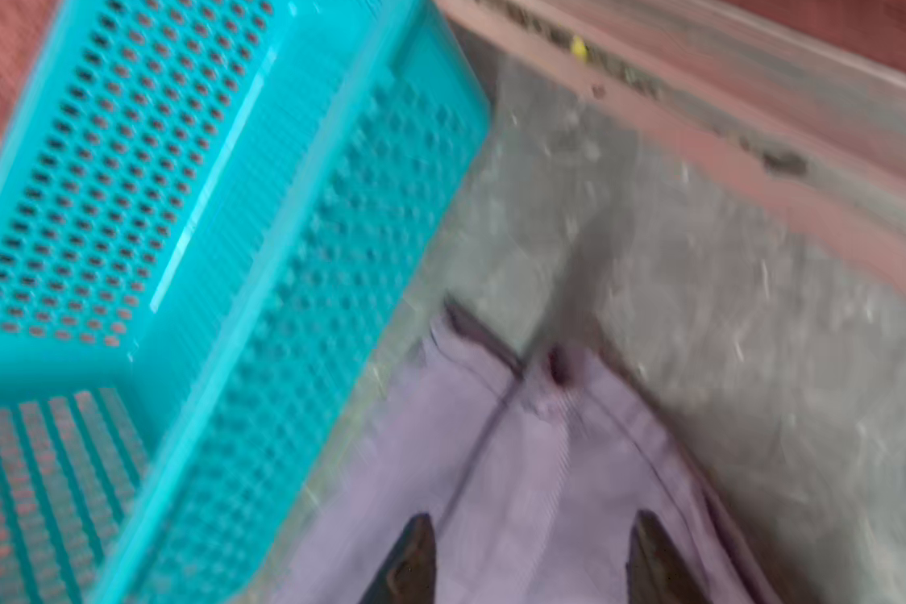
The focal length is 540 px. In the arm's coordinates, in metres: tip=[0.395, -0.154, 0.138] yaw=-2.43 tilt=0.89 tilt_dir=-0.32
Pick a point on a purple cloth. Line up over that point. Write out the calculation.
Purple cloth: pixel (534, 459)
Spot straight below the gripper: (700, 471)
Error right in the image: about -0.067 m
Error up in the image: about 0.001 m
Image right, in the arm's axes = (cos(yaw), sin(yaw)) = (cos(-2.43), sin(-2.43)) = (-0.757, -0.653)
Image up, in the arm's axes = (-sin(yaw), cos(yaw)) = (0.653, -0.757)
Move = error right * image right + error up * image up = -0.067 * (-0.757, -0.653) + 0.001 * (0.653, -0.757) = (0.051, 0.043) m
New position = tip + move = (0.395, -0.154) + (0.051, 0.043) = (0.446, -0.111) m
Length of the move = sqrt(0.051^2 + 0.043^2) = 0.067 m
Lined up before moving (within 0.02 m)? 0.067 >= 0.02, so no
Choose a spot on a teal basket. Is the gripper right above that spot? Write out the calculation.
Teal basket: pixel (250, 126)
Spot straight below the gripper: (700, 471)
Error right in the image: about -0.274 m
Error up in the image: about 0.190 m
Image right, in the arm's axes = (cos(yaw), sin(yaw)) = (cos(-2.43), sin(-2.43)) = (-0.757, -0.653)
Image up, in the arm's axes = (-sin(yaw), cos(yaw)) = (0.653, -0.757)
Move = error right * image right + error up * image up = -0.274 * (-0.757, -0.653) + 0.190 * (0.653, -0.757) = (0.331, 0.035) m
New position = tip + move = (0.395, -0.154) + (0.331, 0.035) = (0.726, -0.119) m
Length of the move = sqrt(0.331^2 + 0.035^2) = 0.333 m
Lined up (within 0.02 m)? 0.333 >= 0.02, so no
